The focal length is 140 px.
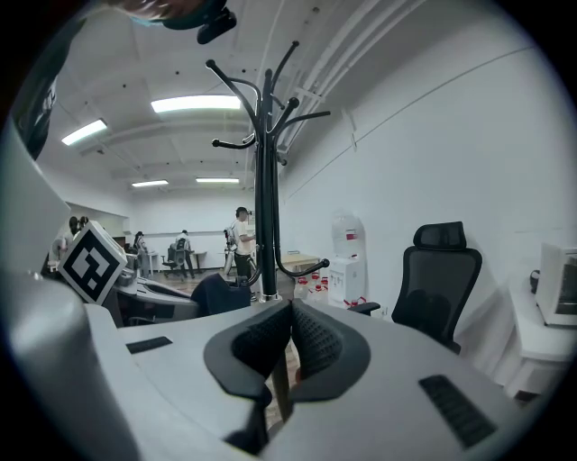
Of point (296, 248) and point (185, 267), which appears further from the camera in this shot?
point (185, 267)

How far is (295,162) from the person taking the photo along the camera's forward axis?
313.9 cm

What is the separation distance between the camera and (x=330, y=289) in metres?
1.528

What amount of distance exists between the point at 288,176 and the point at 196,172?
301.1 cm

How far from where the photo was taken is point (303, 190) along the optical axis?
9.181ft

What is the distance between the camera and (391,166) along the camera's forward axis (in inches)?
40.34

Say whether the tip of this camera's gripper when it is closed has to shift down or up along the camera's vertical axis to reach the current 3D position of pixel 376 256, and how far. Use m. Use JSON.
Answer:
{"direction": "down", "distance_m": 0.194}

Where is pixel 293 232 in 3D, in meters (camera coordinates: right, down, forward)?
(0.044, 0.021, 3.420)

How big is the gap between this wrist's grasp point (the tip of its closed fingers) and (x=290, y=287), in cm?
312.0

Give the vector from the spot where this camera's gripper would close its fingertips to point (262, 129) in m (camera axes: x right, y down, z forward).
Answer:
(-0.067, -0.315, 0.189)

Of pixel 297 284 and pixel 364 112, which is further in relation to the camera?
pixel 297 284

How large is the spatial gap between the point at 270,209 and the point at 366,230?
1.373m

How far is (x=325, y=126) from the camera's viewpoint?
190.6 cm

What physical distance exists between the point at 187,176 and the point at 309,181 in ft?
13.720

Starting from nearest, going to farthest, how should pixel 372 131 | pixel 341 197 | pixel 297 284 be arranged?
1. pixel 372 131
2. pixel 341 197
3. pixel 297 284

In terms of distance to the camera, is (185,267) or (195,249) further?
(195,249)

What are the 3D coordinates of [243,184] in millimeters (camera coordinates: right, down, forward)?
(-1818, -1821, 4881)

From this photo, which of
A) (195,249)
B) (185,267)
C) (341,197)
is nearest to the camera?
(341,197)

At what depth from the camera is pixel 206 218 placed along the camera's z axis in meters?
4.612

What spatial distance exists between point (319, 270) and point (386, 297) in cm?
125.2

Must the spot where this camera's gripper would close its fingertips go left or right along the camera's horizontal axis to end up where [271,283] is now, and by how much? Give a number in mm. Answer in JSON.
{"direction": "left", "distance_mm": 39}

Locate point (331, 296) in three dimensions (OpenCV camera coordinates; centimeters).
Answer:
(46.0, 75.4, 147.2)

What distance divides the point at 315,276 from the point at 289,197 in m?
2.225

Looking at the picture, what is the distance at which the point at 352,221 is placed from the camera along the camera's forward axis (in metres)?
1.402

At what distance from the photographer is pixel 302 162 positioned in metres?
2.782

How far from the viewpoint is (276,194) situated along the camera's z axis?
12.38 inches

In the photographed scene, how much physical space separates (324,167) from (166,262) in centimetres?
548.9
